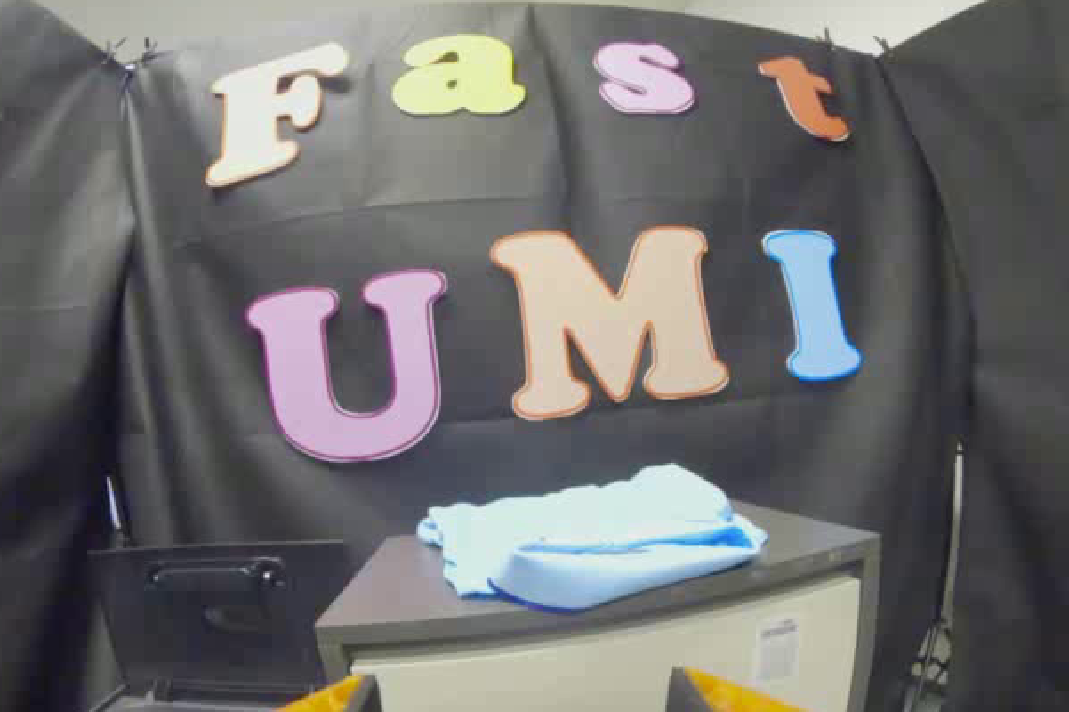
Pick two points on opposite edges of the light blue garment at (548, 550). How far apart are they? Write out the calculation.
True size ≈ 20.8 cm
Endpoints: (445, 570), (738, 515)
Size in the image = √((738 - 445)² + (570 - 515)²) = 298 px
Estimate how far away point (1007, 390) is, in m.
0.873
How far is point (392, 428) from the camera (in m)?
0.819
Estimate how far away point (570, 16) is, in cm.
85.0
